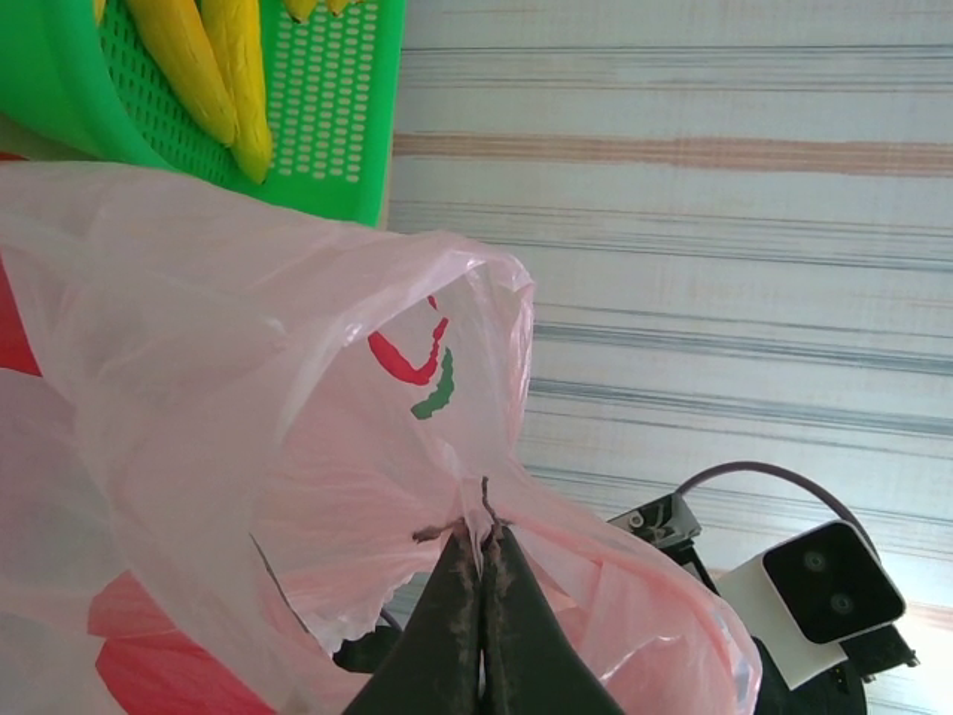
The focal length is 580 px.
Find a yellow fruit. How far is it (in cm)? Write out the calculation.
Location: (170, 29)
Opposite edges: (166, 77), (214, 58)
Size in pixels = √((214 − 166)² + (77 − 58)²) = 52 px
Physical size ≈ 2.7 cm
Depth = focal length × physical size / size in pixels = 580 × 2.7 / 52 = 30.1 cm
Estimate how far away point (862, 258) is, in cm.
66.2
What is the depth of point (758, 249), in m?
0.683
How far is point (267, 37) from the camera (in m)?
0.413
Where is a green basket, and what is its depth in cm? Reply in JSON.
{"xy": [81, 82], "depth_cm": 18.5}
